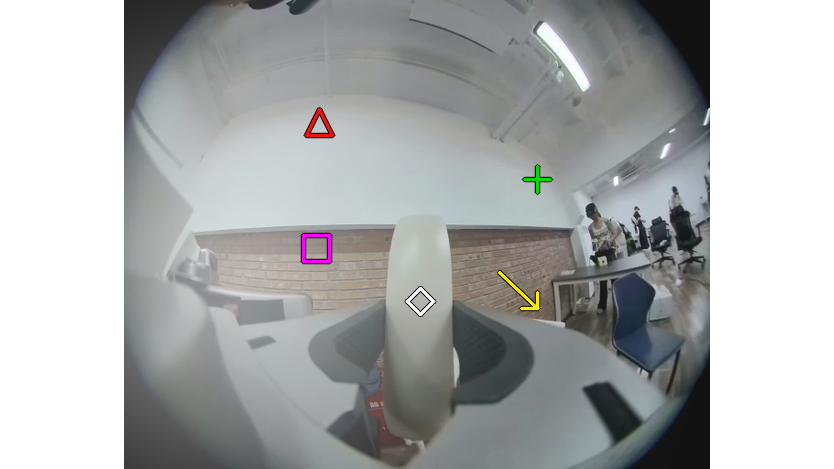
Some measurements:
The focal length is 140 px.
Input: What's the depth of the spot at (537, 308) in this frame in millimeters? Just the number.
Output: 1153
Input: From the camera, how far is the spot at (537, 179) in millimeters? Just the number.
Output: 1693
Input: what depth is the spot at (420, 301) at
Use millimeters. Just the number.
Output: 96
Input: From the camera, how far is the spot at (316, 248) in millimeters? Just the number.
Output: 793
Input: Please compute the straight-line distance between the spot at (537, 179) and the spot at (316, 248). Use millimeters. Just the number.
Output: 2846
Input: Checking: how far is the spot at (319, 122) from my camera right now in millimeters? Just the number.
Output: 906
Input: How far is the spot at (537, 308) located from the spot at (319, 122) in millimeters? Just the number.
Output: 2935
